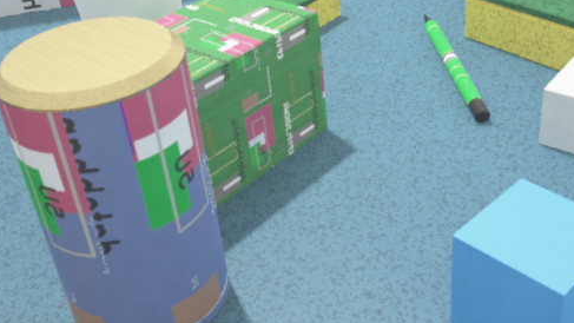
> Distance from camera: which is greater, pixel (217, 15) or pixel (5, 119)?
I think pixel (217, 15).
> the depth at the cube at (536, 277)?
The depth is 9.9 in.
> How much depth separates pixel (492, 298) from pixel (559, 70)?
The gap is 7.2 in.
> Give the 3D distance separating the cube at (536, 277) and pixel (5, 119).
Approximately 7.4 in.
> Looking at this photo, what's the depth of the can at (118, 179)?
Looks like 9.9 in.
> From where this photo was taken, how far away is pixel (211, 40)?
Roughly 14.4 in.
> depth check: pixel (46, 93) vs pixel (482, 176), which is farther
It would be pixel (482, 176).
